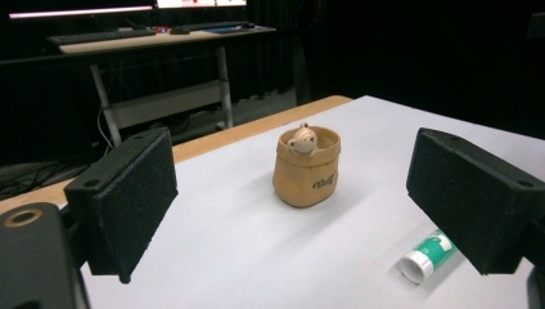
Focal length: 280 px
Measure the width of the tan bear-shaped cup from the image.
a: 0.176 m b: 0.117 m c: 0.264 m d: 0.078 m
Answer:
d
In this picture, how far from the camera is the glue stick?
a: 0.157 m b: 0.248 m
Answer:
b
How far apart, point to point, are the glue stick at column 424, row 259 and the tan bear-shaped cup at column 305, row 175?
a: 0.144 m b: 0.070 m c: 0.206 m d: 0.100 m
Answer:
a
